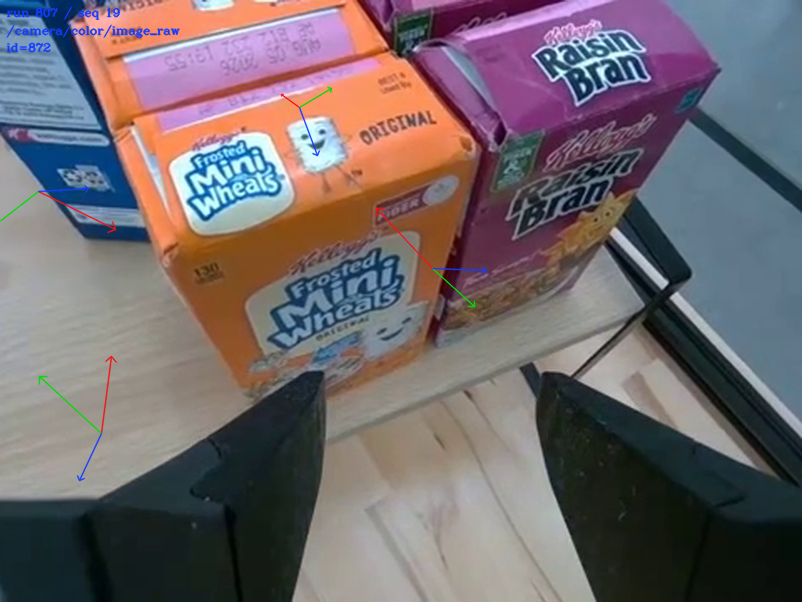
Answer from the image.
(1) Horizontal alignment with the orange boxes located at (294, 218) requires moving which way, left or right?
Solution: left
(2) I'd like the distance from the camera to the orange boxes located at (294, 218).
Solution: approximately 11.5cm
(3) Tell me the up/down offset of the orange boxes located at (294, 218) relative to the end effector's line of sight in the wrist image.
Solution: up 3.2cm
